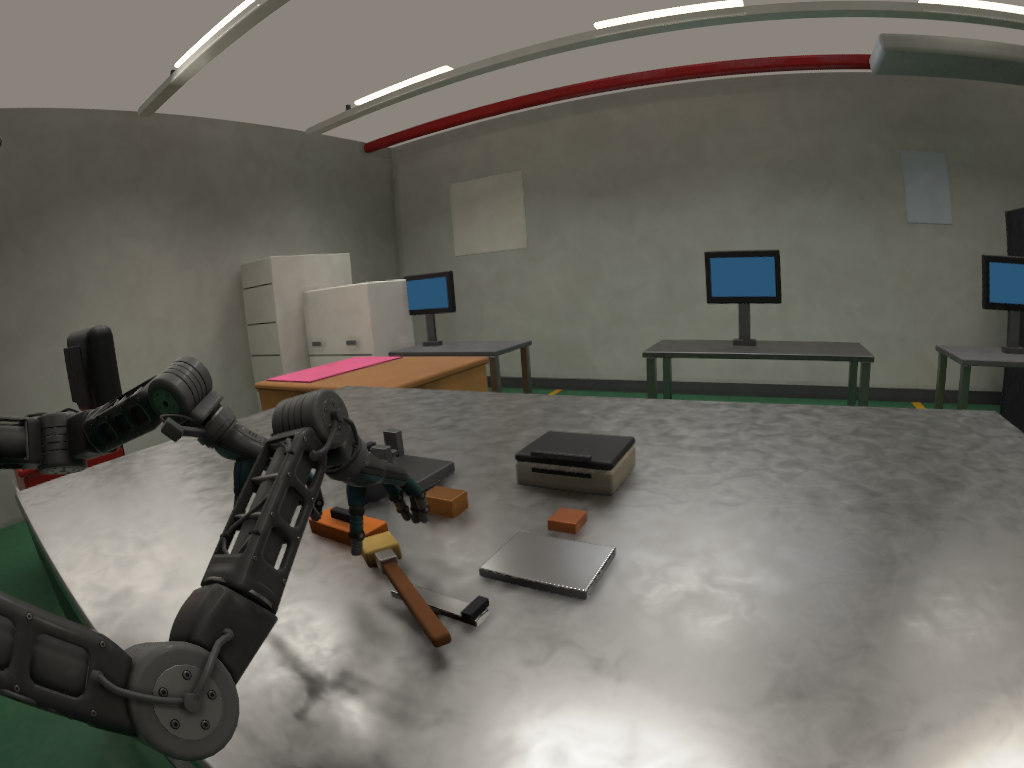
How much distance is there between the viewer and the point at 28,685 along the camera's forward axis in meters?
0.189

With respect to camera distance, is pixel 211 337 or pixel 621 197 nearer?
pixel 211 337

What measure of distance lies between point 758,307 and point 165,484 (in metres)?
4.852

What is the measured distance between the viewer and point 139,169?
3.359m

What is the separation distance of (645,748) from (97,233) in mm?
4713

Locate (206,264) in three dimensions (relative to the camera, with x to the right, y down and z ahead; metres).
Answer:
(-2.835, -1.109, 4.102)

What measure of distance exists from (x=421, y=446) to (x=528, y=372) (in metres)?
3.038

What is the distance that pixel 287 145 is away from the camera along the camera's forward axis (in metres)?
4.763

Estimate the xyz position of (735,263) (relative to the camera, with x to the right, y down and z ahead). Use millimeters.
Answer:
(1480, -798, 3120)

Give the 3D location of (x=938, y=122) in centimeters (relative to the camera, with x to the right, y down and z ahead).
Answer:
(400.3, -245.4, 319.3)

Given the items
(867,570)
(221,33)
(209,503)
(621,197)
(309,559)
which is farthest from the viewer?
(621,197)

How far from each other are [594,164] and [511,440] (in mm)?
4533

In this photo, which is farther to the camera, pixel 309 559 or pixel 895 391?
pixel 895 391

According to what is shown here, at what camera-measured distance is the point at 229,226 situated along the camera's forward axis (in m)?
4.279

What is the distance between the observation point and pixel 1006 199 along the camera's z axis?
3.002 metres

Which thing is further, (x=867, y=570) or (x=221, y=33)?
(x=221, y=33)

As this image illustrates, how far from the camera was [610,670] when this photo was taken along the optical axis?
1.549ft

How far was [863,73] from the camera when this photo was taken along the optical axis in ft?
11.302

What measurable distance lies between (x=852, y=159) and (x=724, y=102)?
1363 millimetres

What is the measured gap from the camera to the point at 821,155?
3.889 metres

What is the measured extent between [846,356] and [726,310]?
2.167 metres

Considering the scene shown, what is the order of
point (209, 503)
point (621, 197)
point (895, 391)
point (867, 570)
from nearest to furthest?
1. point (867, 570)
2. point (209, 503)
3. point (895, 391)
4. point (621, 197)

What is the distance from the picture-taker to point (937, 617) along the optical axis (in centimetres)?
41.7
